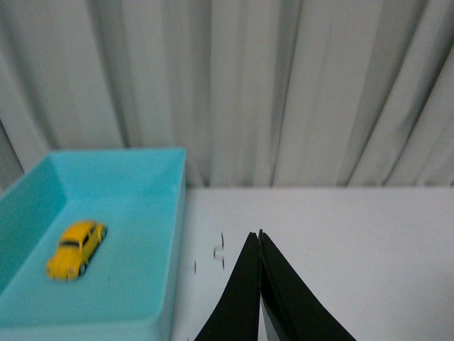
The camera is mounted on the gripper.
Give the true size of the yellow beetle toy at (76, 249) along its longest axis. 9.1 centimetres.
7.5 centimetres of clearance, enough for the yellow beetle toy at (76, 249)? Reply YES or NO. YES.
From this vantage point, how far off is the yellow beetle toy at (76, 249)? 39.0 centimetres.
